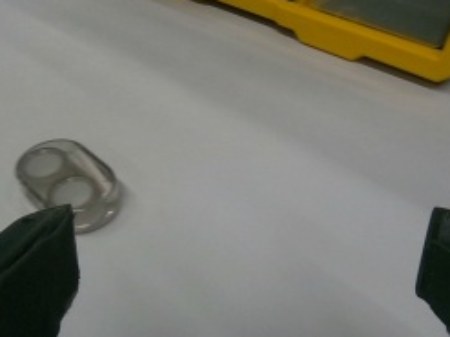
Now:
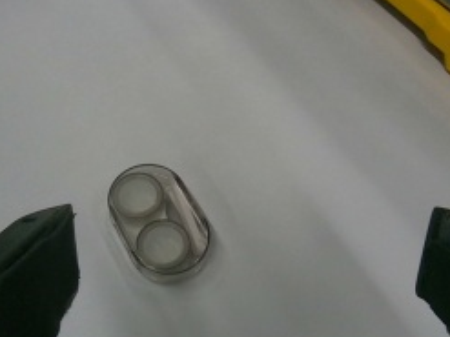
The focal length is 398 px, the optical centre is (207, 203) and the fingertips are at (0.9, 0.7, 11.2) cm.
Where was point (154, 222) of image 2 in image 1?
[62, 180]
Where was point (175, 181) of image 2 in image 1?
[79, 149]
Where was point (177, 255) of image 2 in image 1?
[86, 200]
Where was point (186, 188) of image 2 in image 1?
[90, 152]
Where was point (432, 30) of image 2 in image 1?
[278, 15]
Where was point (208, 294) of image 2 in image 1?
[127, 237]
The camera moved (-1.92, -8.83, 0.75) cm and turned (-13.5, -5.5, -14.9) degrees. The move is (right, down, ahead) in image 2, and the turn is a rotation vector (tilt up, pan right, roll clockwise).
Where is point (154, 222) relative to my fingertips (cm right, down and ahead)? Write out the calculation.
In image 1: (62, 180)
Lens distortion: small
Corrected for the turn = (62, 180) rotated by (13.5, 5.5, 14.9) degrees = (121, 53)
Disparity in y = 53 - 222 = -169 px
Pixels from centre = 53 - 203 = -150 px
Depth = (focal length * move down - pixels from centre * move ahead) / disparity = (398 * (-8.83) - (-150) * 0.75) / (-169) = (-3514.34 - (-112.5)) / (-169) = -3401.84 / (-169) = 20.1 cm
Right of the camera = (x - centre x) * depth / focal length = (154 - 207) * 20.1 / 398 = -2.7 cm
Down from the camera = (y - centre y) * depth / focal length = (222 - 203) * 20.1 / 398 = 1.0 cm
Offset = (right, down, depth) - fingertips = (-2.7, 1.0, 20.1) - (0.9, 0.7, 11.2) = (-3.6, 0.3, 8.9) cm
Between the fingers? no
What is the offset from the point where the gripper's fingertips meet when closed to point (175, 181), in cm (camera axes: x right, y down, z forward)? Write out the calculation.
In image 1: (79, 149)
Lens distortion: small
Corrected for the turn = (79, 149) rotated by (13.5, 5.5, 14.9) degrees = (144, 24)
Disparity in y = 24 - 181 = -157 px
Pixels from centre = 24 - 203 = -179 px
Depth = (focal length * move down - pixels from centre * move ahead) / disparity = (398 * (-8.83) - (-179) * 0.75) / (-157) = (-3514.34 - (-134.25)) / (-157) = -3380.09 / (-157) = 21.5 cm
Right of the camera = (x - centre x) * depth / focal length = (175 - 207) * 21.5 / 398 = -1.7 cm
Down from the camera = (y - centre y) * depth / focal length = (181 - 203) * 21.5 / 398 = -1.2 cm
Offset = (right, down, depth) - fingertips = (-1.7, -1.2, 21.5) - (0.9, 0.7, 11.2) = (-2.6, -1.9, 10.3) cm
Between the fingers? no
